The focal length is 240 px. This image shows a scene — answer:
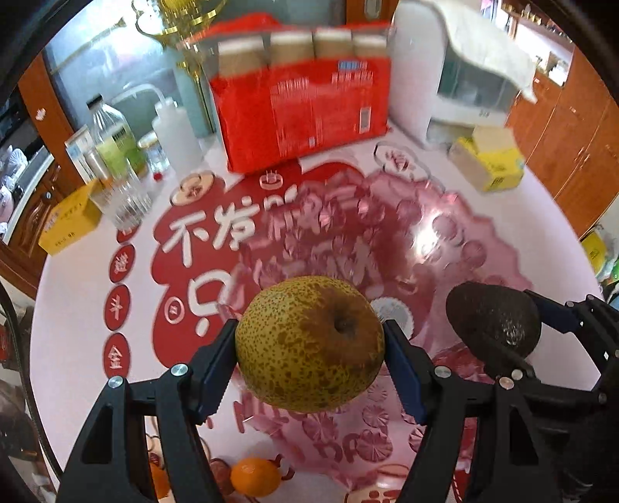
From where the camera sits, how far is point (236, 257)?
0.857ft

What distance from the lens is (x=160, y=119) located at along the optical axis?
0.863 ft

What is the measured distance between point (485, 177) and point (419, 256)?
0.213m

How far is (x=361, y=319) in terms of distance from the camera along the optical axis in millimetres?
100

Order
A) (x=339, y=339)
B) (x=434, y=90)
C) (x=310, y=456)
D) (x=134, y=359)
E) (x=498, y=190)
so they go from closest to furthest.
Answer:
1. (x=339, y=339)
2. (x=310, y=456)
3. (x=134, y=359)
4. (x=434, y=90)
5. (x=498, y=190)

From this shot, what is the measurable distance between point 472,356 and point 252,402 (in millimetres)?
212

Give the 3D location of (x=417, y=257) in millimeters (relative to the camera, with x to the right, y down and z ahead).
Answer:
(119, -5, 240)

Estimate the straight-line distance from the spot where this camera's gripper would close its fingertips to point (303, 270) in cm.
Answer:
9.3

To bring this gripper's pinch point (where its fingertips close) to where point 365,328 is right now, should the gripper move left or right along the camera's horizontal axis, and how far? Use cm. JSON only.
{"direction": "right", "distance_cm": 2.5}

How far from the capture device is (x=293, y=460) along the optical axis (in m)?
0.157

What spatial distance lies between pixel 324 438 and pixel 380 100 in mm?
452

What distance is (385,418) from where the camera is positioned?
0.570 ft

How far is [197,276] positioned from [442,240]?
0.274 metres

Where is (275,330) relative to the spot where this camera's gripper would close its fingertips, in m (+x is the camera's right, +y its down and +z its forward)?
(-0.012, -0.010, -0.046)

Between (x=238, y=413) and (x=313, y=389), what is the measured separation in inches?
5.88

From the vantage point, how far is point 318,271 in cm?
22.9

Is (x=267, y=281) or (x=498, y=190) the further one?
(x=498, y=190)

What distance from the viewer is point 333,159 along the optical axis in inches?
13.51

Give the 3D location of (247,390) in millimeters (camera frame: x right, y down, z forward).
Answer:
(-55, 118, 191)

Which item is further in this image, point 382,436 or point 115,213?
point 115,213

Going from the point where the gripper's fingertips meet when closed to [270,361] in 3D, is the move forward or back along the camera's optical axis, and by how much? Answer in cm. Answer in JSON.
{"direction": "back", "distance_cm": 4.9}

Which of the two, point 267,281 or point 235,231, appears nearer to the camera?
point 267,281

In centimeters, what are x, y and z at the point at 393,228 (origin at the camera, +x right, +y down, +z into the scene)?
(9.1, -3.6, 24.1)

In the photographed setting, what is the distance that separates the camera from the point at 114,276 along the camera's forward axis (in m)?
0.252

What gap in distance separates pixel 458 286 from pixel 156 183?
1.475 feet

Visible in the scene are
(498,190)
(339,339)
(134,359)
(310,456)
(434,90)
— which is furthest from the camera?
(498,190)

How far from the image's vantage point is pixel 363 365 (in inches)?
3.48
